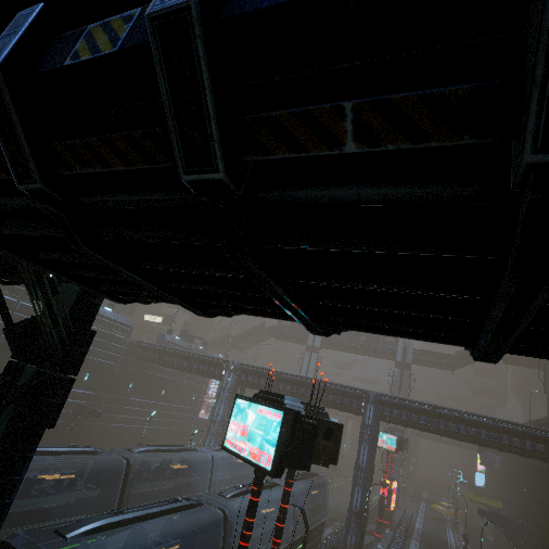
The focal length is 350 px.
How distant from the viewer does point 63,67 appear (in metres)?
1.87

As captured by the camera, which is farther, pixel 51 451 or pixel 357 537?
pixel 357 537

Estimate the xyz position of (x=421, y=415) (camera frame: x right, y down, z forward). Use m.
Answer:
(11.44, 10.93, 26.70)

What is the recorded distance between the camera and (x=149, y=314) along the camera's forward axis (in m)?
75.4

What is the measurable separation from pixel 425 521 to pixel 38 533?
156 feet

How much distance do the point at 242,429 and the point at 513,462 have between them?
41.4m

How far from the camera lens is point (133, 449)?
1990cm

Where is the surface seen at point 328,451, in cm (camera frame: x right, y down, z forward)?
(173, 566, 1106)

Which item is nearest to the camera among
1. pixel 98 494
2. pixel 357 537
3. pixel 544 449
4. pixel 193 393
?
pixel 98 494

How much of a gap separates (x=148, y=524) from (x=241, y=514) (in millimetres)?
6363

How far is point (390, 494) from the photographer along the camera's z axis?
122ft

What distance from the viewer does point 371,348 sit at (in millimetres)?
53920

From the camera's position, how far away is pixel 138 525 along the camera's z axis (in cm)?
1891

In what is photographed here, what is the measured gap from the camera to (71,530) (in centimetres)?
952

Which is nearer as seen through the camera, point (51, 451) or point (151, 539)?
point (151, 539)

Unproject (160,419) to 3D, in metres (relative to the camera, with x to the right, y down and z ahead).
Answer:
(-14.37, 18.32, 44.41)

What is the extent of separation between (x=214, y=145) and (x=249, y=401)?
30.7 feet

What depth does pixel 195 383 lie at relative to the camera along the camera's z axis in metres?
50.4

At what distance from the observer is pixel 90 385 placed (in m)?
35.6

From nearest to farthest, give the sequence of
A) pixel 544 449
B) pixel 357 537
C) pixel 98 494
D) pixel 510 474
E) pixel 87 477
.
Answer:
pixel 98 494, pixel 87 477, pixel 544 449, pixel 357 537, pixel 510 474

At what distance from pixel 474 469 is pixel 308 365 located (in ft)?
166

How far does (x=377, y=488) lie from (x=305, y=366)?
3329cm

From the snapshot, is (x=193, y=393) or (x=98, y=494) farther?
(x=193, y=393)
